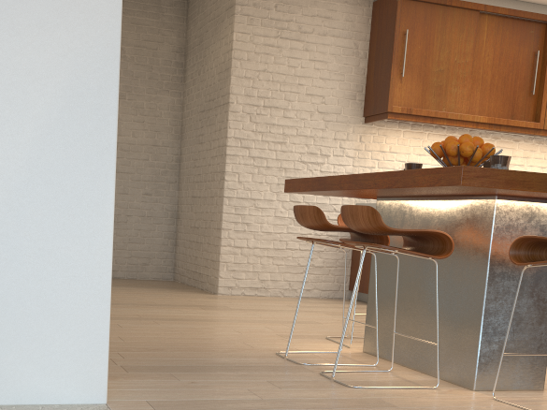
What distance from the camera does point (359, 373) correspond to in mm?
3806

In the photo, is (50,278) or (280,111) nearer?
(50,278)

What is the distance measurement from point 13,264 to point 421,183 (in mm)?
1623

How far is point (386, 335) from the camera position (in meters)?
4.27

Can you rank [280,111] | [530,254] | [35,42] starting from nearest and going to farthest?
1. [35,42]
2. [530,254]
3. [280,111]

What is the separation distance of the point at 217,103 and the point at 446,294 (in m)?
4.41

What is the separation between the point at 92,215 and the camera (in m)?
2.78

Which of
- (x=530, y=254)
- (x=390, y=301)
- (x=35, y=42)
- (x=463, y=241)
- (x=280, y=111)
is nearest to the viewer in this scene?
(x=35, y=42)

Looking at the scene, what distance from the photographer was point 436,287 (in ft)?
11.7

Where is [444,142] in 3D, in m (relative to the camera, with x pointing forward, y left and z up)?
(4.06, -0.81, 0.28)

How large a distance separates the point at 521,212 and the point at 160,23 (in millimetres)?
5995

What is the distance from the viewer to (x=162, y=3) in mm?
8860

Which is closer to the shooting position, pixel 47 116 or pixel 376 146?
pixel 47 116

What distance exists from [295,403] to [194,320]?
246 cm

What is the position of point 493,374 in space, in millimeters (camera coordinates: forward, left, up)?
(3581, -966, -743)

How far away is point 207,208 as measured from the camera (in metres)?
7.91

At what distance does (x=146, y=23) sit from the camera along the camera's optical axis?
28.9ft

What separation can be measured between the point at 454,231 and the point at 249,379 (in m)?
1.17

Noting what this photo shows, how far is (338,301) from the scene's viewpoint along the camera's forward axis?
7.59 meters

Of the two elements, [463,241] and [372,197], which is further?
[372,197]

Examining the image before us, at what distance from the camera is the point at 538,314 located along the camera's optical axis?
3.66 m

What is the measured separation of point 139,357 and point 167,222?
511cm

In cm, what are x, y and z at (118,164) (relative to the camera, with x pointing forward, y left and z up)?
(867, 163, 42)
